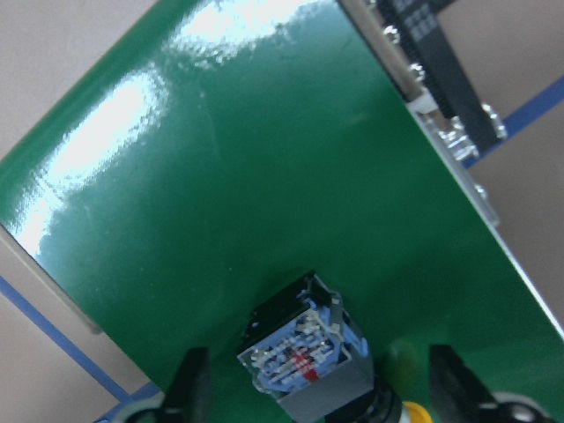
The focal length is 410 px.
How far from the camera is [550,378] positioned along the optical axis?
0.531 ft

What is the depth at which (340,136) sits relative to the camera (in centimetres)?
14.0

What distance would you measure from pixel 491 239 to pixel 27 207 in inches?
6.85

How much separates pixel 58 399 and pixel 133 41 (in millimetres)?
265

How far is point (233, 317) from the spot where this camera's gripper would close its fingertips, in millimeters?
37

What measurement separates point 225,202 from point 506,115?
0.477ft

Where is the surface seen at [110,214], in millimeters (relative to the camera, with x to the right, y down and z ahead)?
(-66, 1, 156)

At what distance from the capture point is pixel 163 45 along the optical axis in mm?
135

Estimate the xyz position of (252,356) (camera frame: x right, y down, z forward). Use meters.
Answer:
(-0.011, 0.050, 0.142)

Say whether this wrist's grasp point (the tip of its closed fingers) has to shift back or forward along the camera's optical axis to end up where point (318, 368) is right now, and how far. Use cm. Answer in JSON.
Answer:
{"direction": "back", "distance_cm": 1.9}

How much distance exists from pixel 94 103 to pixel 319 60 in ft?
0.26

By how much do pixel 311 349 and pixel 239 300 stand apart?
3.8cm

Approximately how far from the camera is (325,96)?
0.445ft

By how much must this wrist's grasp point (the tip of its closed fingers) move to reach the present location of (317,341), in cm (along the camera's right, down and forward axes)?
(-0.1, -1.4, -2.2)

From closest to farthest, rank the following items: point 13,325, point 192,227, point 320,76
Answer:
1. point 320,76
2. point 192,227
3. point 13,325

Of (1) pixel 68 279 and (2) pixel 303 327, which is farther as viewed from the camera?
(1) pixel 68 279

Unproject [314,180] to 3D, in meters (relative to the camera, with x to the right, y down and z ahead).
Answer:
(0.011, -0.012, 0.145)

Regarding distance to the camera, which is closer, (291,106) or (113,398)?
(291,106)

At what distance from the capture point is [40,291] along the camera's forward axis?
260 millimetres

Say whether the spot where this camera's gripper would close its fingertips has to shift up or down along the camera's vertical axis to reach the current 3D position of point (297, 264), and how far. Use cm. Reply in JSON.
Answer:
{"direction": "up", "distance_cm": 3.8}

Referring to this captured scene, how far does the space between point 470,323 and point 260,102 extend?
11.5 centimetres

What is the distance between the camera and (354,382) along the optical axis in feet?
0.47

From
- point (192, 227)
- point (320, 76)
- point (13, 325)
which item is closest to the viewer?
point (320, 76)

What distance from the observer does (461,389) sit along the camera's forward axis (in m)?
0.12

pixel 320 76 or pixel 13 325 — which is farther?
pixel 13 325

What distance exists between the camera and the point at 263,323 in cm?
14.9

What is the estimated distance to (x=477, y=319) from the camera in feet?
0.51
